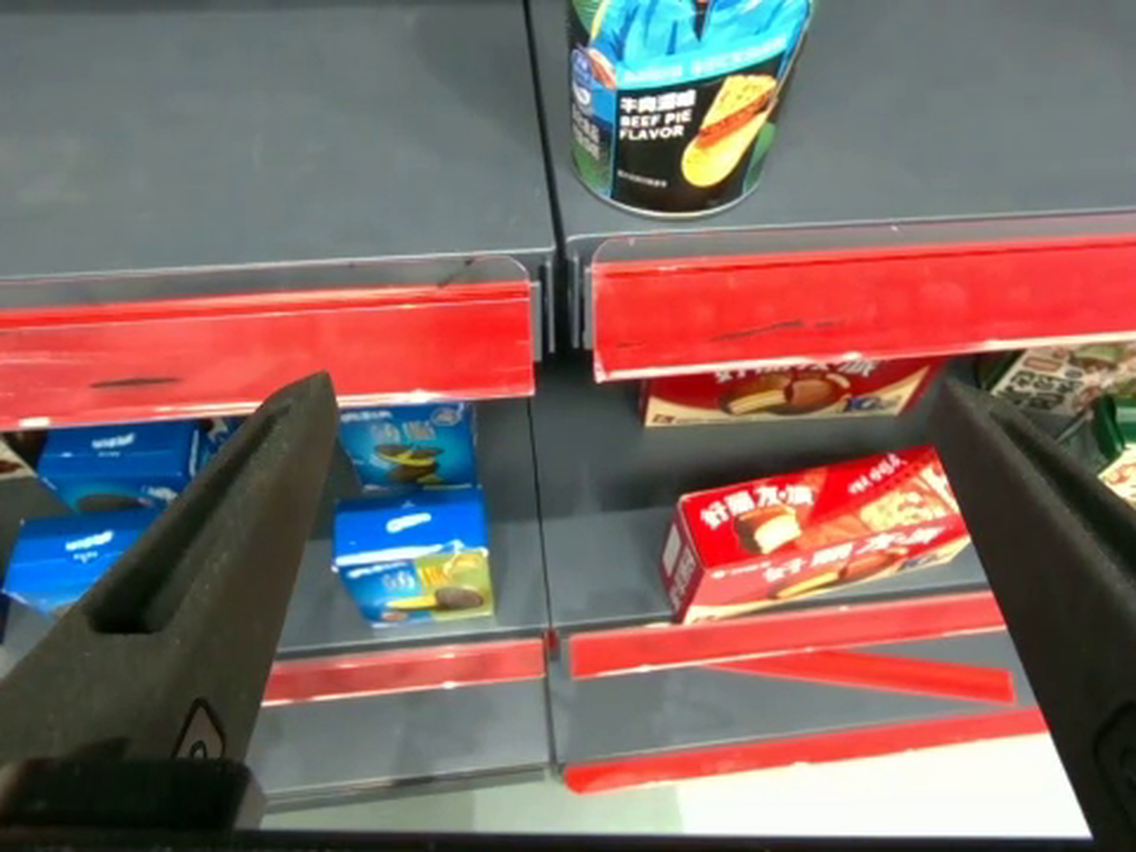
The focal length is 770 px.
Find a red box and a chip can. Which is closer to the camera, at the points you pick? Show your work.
Red box: at (789, 536), depth ≈ 52.1 cm
Chip can: at (678, 60), depth ≈ 20.6 cm
Compare the depths: 20.6 < 52.1
Closer: chip can
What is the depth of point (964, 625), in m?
0.632
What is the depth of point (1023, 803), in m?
1.005
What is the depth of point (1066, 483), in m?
0.099
